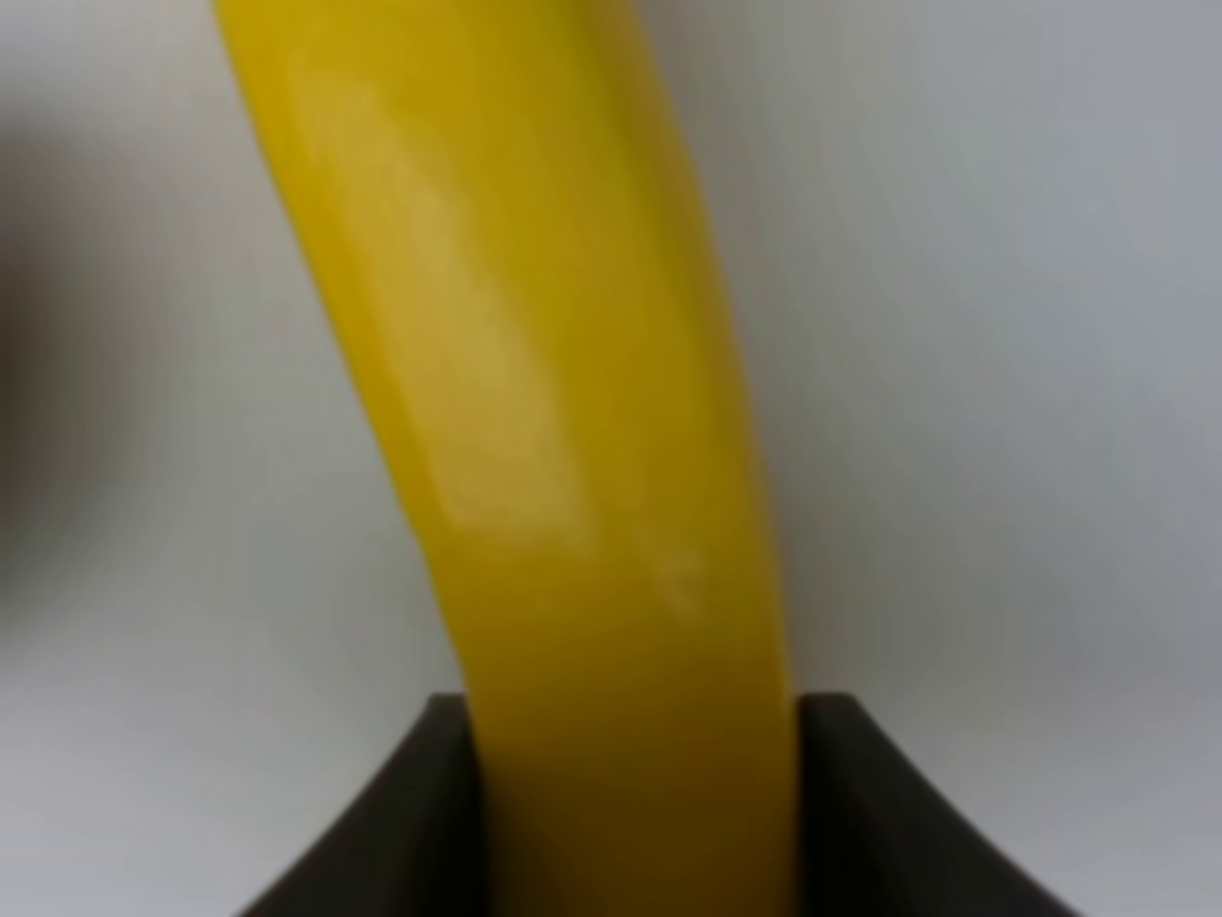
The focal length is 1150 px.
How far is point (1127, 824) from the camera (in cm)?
14.1
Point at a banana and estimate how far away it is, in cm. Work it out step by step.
Position in the image: (556, 438)
Opposite edges: (397, 491), (741, 382)
Apparent size = sqrt((741 - 397)^2 + (491 - 382)^2) = 361 px
Real size: about 2.9 cm
Distance = focal length * real size / apparent size = 1150 * 2.9 / 361 = 9.2 cm
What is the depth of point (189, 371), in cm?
12.8
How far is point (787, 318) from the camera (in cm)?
12.9
